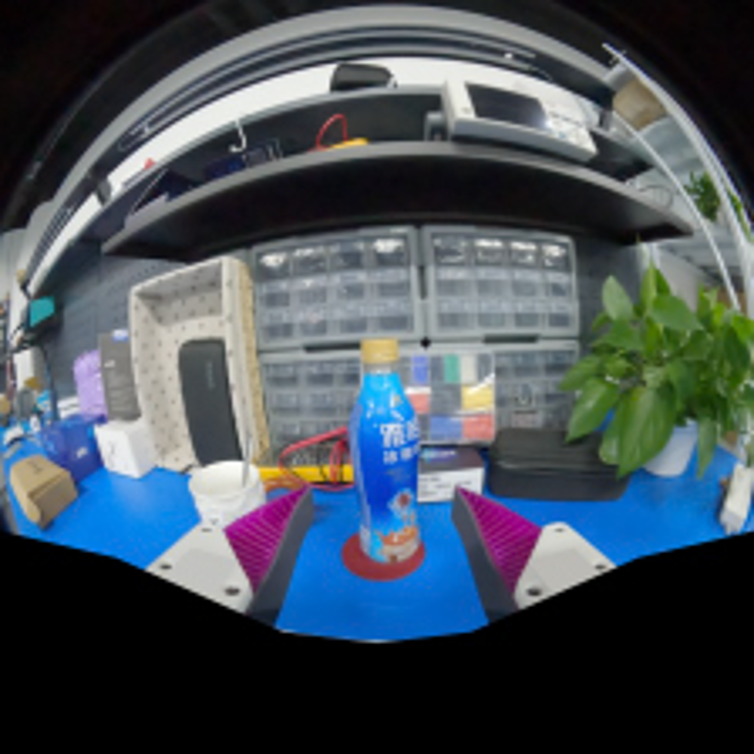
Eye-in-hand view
Could you tell me the width of the bottle? Tell me briefly. -> 5.2 cm
How far does the bottle lie from the point of view of this shot? Tell me briefly. -> Approximately 22.3 cm.
